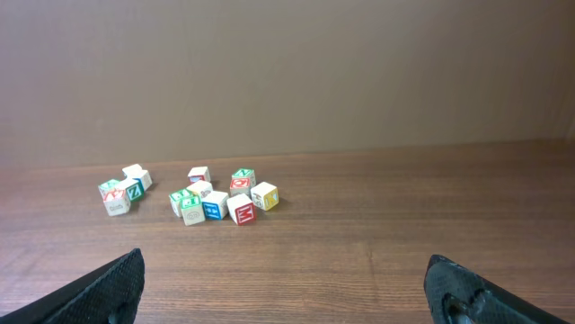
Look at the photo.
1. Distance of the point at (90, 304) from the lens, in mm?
about 70 mm
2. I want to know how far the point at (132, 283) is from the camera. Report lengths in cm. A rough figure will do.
about 9 cm
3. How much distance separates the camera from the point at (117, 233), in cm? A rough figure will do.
about 43 cm
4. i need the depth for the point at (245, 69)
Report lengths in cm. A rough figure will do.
about 57 cm
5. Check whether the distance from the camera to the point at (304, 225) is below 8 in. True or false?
false
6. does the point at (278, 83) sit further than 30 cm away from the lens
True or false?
true
